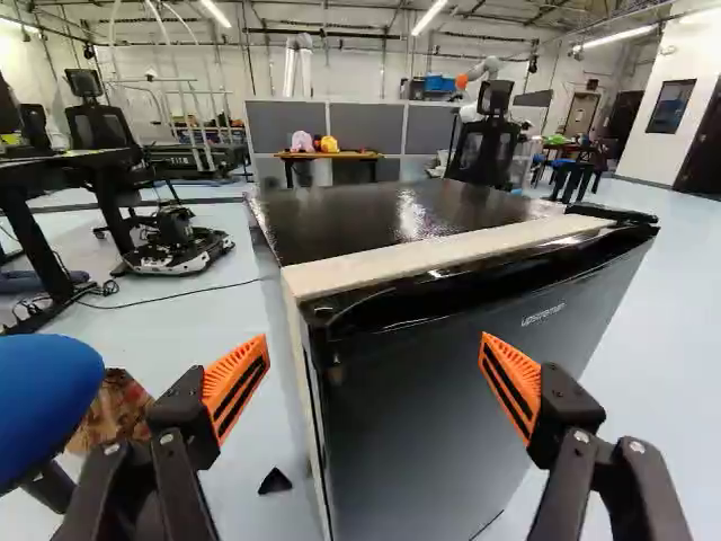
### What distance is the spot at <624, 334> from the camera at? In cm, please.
136.1 centimetres.

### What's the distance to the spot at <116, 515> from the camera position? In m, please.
0.087 metres.

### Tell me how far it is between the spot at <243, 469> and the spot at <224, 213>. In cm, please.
308.9 centimetres.

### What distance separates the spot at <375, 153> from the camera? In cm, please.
272.2 centimetres.

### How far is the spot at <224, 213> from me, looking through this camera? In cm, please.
318.9 centimetres.

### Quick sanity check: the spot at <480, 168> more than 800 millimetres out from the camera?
Yes.

